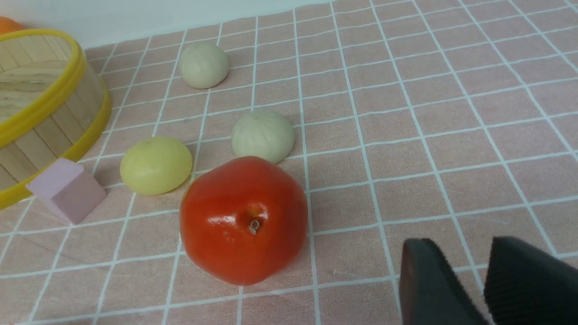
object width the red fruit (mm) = 77
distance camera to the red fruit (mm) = 221
